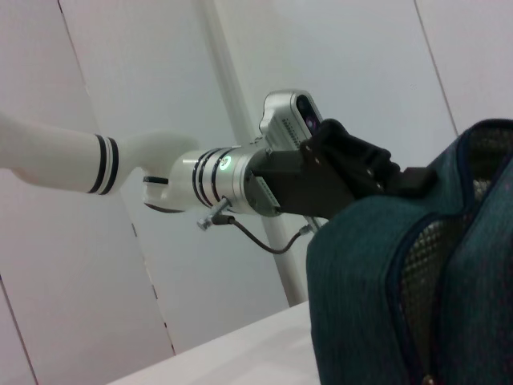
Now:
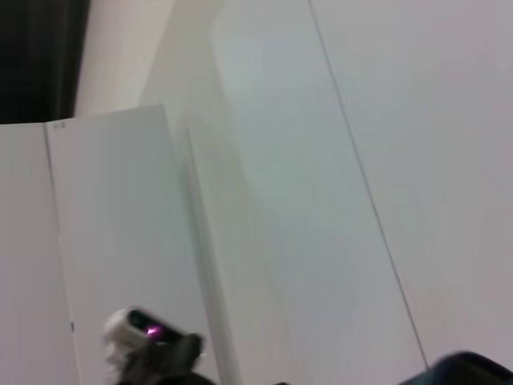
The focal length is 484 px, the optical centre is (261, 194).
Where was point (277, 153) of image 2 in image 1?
out of view
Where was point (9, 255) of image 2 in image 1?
[39, 95]
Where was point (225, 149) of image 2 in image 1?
out of view
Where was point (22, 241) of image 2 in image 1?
[48, 80]
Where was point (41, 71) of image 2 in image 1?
out of view
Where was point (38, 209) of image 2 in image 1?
[57, 46]
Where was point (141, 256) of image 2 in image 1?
[168, 89]
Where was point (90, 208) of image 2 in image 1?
[110, 42]
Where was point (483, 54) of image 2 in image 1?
out of view
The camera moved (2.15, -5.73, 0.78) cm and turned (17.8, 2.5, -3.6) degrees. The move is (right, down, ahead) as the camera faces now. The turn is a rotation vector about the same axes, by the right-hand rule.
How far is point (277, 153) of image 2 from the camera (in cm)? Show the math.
Same point in image 1: out of view, so can't triangulate
Depth by eye ≈ 92.8 cm
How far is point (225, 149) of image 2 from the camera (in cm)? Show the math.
Same point in image 1: out of view, so can't triangulate
Depth by eye ≈ 114.4 cm
